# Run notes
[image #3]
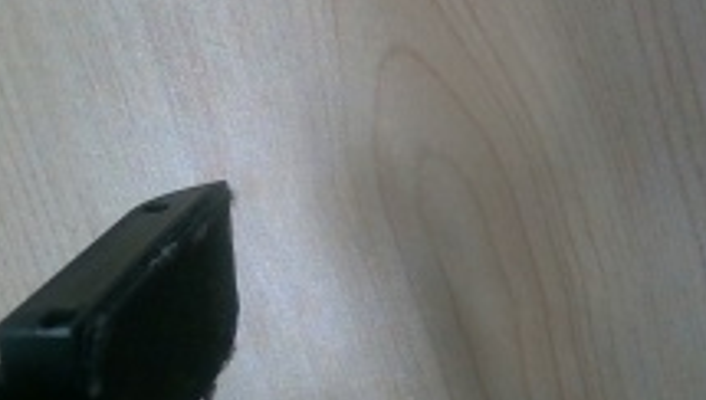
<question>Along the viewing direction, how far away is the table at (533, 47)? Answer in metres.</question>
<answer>The depth is 0.141 m.</answer>
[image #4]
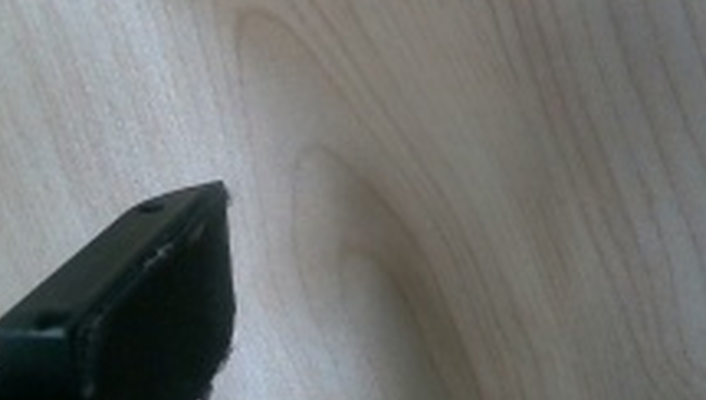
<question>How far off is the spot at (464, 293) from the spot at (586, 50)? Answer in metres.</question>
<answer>About 0.056 m, straight-line.</answer>
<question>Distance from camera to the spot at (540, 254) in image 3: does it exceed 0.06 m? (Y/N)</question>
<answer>Y</answer>
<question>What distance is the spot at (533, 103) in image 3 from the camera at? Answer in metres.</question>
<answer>Estimated at 0.142 m.</answer>
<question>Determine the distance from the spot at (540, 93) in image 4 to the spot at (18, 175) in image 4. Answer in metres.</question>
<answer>My estimate is 0.107 m.</answer>
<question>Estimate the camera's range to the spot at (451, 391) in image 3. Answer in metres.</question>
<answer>I'd estimate 0.149 m.</answer>
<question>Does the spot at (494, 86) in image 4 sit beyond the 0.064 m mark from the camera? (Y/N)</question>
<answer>Y</answer>
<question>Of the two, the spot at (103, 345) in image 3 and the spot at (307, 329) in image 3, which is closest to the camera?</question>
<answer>The spot at (103, 345) in image 3, by the look of it.</answer>
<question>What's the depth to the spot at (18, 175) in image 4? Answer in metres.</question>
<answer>Depth: 0.152 m.</answer>
